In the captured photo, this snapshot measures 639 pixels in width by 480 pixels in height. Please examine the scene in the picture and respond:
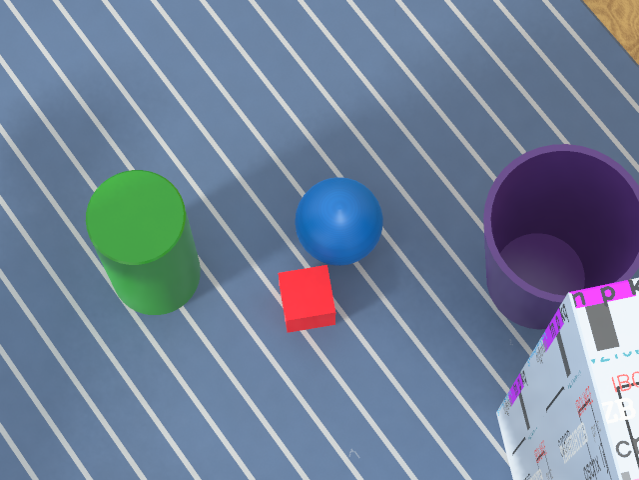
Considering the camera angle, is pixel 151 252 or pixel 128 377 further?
pixel 128 377

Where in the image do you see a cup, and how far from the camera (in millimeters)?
(558, 230), 683 millimeters

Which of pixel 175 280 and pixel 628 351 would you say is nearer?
pixel 628 351

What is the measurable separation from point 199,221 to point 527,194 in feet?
0.506

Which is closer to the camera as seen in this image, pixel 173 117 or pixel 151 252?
pixel 151 252

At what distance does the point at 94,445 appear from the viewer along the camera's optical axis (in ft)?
2.179

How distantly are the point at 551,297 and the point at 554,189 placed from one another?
6.9 centimetres

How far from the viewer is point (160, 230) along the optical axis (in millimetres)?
608

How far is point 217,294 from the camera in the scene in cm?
68.5

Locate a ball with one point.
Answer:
[338, 221]

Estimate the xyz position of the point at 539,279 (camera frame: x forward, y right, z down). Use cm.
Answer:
(68.3, 10.1, 1.8)

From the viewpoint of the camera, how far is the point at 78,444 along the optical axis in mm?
664

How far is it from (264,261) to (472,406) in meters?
0.116

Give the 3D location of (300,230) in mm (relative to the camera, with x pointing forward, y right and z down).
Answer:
(666, -9, -4)

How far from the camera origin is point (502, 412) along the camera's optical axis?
2.133ft

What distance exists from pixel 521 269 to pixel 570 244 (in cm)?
2.6

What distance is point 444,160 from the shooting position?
2.313 ft

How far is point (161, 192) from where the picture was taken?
613mm

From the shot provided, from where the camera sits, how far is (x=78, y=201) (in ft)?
2.292
